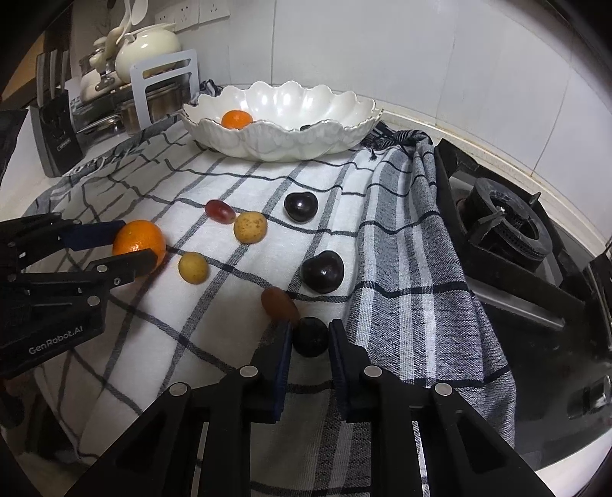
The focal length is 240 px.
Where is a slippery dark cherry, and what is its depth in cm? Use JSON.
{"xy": [310, 337], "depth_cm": 11.6}
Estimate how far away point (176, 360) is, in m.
0.119
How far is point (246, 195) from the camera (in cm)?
22.2
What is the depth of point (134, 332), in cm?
12.6
